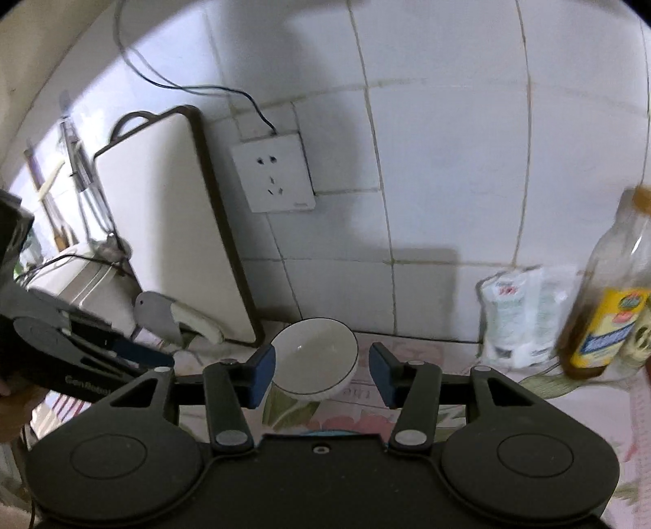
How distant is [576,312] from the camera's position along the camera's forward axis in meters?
0.277

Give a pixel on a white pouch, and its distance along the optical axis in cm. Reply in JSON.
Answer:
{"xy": [517, 318], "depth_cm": 28.2}

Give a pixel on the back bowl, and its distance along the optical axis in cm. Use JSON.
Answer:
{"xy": [315, 361], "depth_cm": 38.0}

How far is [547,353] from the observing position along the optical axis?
11.32 inches

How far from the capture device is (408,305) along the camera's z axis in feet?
1.247

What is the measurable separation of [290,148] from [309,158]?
0.022 m

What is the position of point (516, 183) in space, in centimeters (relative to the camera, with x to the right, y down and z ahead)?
(18.5, -9.3, 23.2)

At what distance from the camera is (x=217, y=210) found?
13.49 inches

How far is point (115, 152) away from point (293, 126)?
0.939ft

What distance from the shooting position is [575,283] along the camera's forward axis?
0.262 metres

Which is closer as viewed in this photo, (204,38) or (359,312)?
(204,38)

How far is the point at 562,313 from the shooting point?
0.280 meters

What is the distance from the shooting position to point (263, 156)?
0.301 m

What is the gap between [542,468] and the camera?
0.038m

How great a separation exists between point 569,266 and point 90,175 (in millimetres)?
718

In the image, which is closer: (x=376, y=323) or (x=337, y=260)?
(x=337, y=260)

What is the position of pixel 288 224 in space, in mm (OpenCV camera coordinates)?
(-39, -69, 358)

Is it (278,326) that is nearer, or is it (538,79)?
(538,79)

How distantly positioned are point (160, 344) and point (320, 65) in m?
0.503
